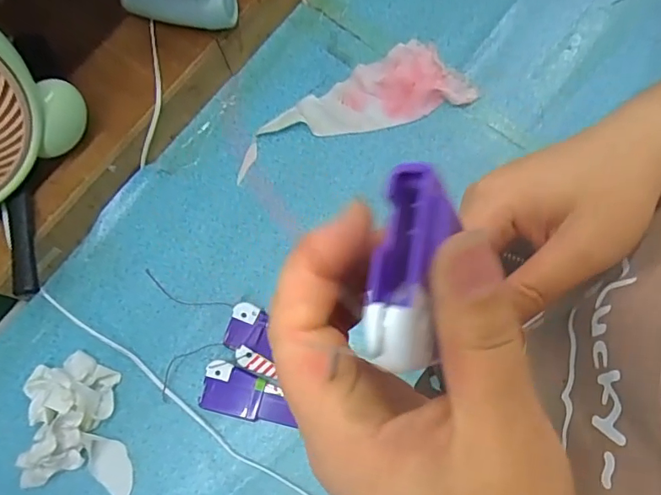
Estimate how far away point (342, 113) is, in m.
0.573
